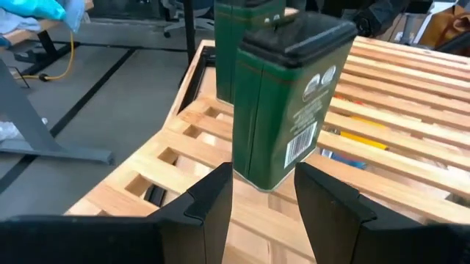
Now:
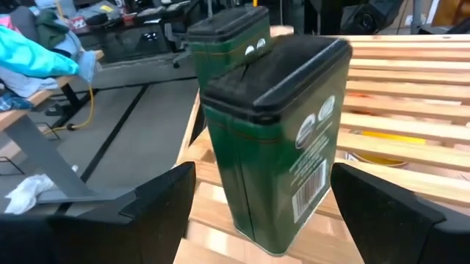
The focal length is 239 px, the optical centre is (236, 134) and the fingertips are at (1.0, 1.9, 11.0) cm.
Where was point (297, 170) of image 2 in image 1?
[297, 120]
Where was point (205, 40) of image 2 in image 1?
[232, 4]
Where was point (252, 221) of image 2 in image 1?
[251, 157]
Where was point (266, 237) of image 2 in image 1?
[260, 172]
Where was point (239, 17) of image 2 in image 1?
out of view
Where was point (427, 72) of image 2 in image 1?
[406, 77]
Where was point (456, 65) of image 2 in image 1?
[430, 76]
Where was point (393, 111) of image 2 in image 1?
[375, 104]
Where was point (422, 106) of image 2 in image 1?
[399, 104]
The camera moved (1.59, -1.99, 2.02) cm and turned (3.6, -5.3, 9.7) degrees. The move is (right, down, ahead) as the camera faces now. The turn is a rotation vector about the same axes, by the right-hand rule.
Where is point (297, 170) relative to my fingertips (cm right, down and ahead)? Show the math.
Same point in image 1: (297, 120)
Lens distortion: small
With the camera's turn undone = (297, 120) rotated by (-3.6, 5.3, -9.7) degrees = (319, 123)
Parallax in y = 123 - 170 = -47 px
Pixels from centre = 123 - 134 = -11 px
Depth = (focal length * move down - pixels from centre * move ahead) / parallax = (239 * (-1.99) - (-11) * 2.02) / (-47) = (-475.61 - (-22.22)) / (-47) = -453.39 / (-47) = 9.6 cm
Right of the camera = (x - centre x) * depth / focal length = (297 - 236) * 9.6 / 239 = 2.5 cm
Down from the camera = (y - centre y) * depth / focal length = (170 - 134) * 9.6 / 239 = 1.4 cm
From the fingertips = (right, down, depth) - fingertips = (2.5, 1.4, 9.6) - (1.0, 1.9, 11.0) = (1.5, -0.5, -1.4) cm
Between the fingers? yes
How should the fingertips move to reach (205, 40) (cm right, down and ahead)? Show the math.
Same point in image 1: (232, 4)
Lens distortion: small
With the camera's turn undone = (232, 4) rotated by (-3.6, 5.3, -9.7) degrees = (234, 24)
Parallax in x = 234 - 205 = 29 px
Pixels from centre = 234 - 236 = -2 px
Depth = (focal length * move right - pixels from centre * move ahead) / parallax = (239 * 1.59 - (-2) * 2.02) / 29 = (380.01 - (-4.04)) / 29 = 384.05 / 29 = 13.2 cm
Right of the camera = (x - centre x) * depth / focal length = (205 - 236) * 13.2 / 239 = -1.7 cm
Down from the camera = (y - centre y) * depth / focal length = (40 - 134) * 13.2 / 239 = -5.2 cm
From the fingertips = (right, down, depth) - fingertips = (-1.7, -5.2, 13.2) - (1.0, 1.9, 11.0) = (-2.7, -7.1, 2.2) cm
Between the fingers? no
